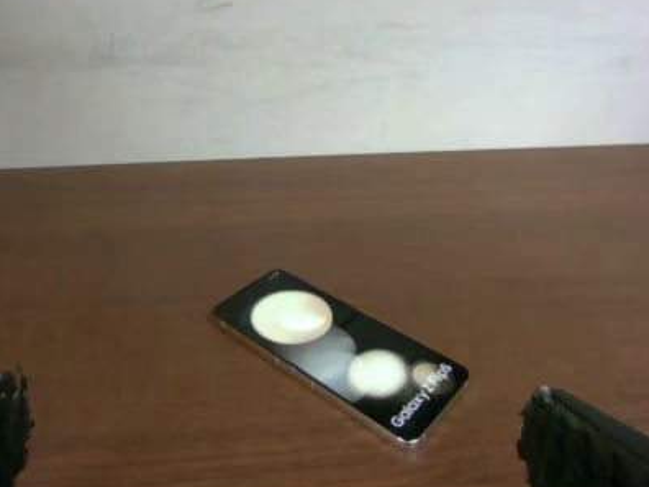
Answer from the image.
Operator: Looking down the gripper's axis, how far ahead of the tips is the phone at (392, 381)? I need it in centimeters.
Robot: around 17.6 cm
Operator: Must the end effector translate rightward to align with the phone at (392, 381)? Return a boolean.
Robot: true
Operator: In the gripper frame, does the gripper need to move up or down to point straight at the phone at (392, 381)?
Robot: down
